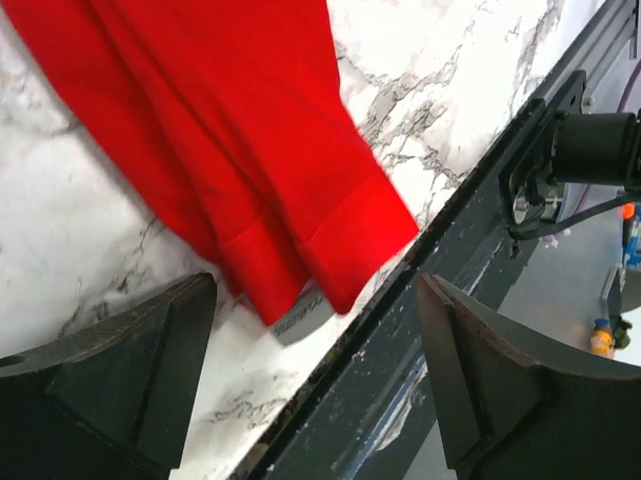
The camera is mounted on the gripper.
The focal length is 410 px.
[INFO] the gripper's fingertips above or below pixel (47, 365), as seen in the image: above
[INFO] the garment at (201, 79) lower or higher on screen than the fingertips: higher
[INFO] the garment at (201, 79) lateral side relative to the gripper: left
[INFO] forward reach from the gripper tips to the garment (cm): 3.0
